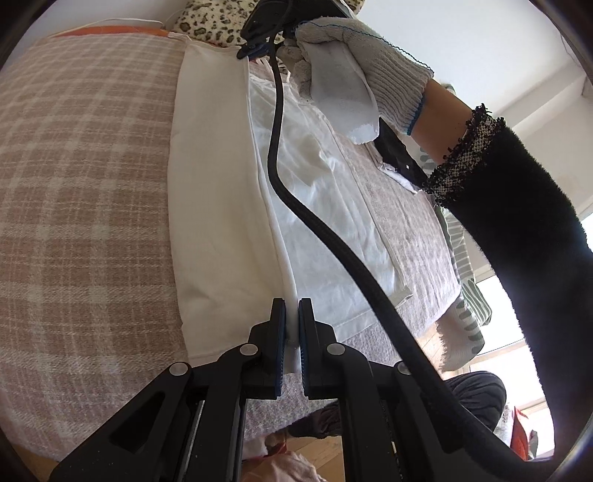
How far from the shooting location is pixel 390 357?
226mm

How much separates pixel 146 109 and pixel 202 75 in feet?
0.307

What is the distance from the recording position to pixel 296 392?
5.68 inches

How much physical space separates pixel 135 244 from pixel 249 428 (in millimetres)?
140

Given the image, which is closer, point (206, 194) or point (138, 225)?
point (138, 225)

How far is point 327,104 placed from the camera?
158mm

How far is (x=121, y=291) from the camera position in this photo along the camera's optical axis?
0.104 metres

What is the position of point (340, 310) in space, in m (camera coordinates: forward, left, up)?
(0.198, -0.044, -0.059)

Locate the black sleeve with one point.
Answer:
(519, 223)

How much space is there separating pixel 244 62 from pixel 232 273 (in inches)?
10.70

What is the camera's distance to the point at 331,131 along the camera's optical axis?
1.252 feet

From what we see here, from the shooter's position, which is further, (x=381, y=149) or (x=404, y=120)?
(x=381, y=149)

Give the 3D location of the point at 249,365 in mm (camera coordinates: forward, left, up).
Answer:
(72, 15, -42)

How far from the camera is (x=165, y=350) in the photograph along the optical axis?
0.350 ft

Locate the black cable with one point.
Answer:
[294, 203]

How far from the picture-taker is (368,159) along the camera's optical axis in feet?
1.498

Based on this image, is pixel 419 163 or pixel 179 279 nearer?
pixel 179 279

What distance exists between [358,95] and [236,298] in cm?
16.6

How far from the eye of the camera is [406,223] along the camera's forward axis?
0.424 metres
